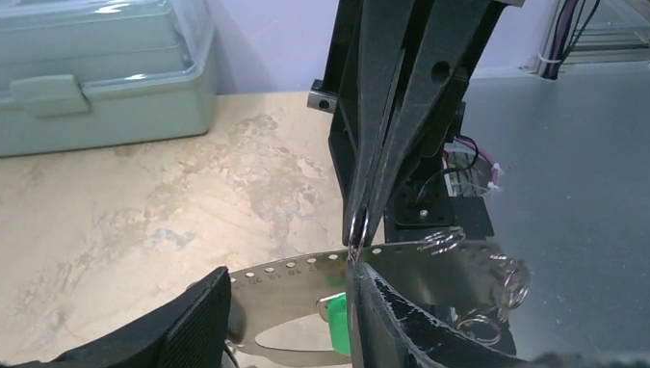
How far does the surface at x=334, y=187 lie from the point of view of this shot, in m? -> Roughly 0.563 m.
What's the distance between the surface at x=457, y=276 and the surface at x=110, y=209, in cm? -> About 50.9 cm.
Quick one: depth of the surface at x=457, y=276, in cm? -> I'd say 19.2 cm.
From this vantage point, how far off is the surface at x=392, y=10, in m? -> Around 0.172 m.
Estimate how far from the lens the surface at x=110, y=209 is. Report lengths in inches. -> 21.9 in or so.
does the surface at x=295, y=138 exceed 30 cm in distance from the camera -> Yes
